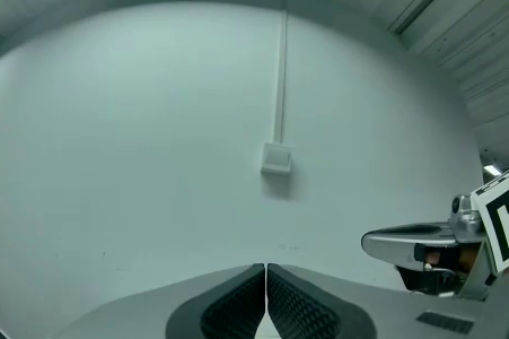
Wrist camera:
1. I'm curious how wide the switch box is. Use a full sentence.
The width across the switch box works out to 0.091 metres.
2. Distance of the switch box from the lens? Use a full sentence.
Measured from the camera, the switch box is 0.493 metres away.
